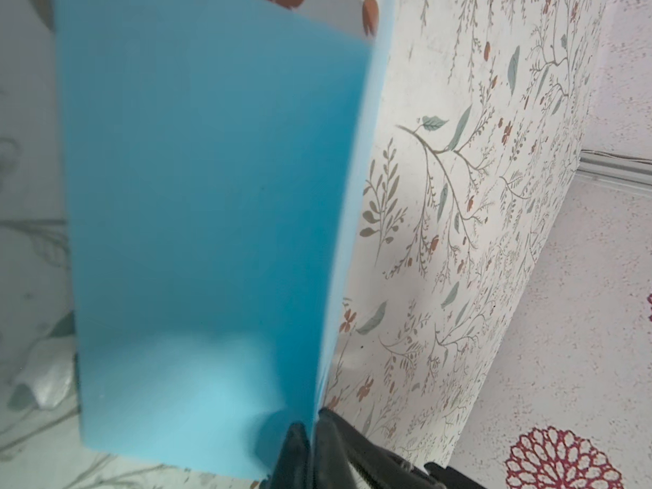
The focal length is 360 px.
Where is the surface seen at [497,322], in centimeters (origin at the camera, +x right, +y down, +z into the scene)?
(25.5, 11.0, 54.9)

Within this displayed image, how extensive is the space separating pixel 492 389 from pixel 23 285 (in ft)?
2.595

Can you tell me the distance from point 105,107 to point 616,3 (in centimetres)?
59.3

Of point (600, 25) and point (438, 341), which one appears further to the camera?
point (600, 25)

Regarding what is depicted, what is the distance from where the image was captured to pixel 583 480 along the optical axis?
62.3 cm

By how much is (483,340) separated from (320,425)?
48.2cm

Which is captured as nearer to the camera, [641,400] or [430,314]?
[430,314]

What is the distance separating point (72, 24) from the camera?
5.8cm

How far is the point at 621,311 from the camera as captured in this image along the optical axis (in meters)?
0.655

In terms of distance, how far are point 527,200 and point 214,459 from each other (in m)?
0.414

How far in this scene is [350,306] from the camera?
0.552ft

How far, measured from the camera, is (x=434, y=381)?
0.361 m

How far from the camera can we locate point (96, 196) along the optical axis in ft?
0.228

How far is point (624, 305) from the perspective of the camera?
0.656 m

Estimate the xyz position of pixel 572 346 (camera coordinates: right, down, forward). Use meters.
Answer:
(0.450, 0.175, 0.675)

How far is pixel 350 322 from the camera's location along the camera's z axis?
0.174 m

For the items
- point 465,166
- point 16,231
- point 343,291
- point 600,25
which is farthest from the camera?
point 600,25

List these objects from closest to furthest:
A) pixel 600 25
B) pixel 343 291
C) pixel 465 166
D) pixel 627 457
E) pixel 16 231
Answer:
1. pixel 16 231
2. pixel 343 291
3. pixel 465 166
4. pixel 600 25
5. pixel 627 457

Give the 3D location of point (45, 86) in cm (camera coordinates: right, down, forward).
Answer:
(-4.8, -2.5, 5.8)

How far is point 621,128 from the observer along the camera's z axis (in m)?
0.619

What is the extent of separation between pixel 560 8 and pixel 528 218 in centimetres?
24.7

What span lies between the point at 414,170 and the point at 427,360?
0.193 metres

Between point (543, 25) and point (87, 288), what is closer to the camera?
point (87, 288)
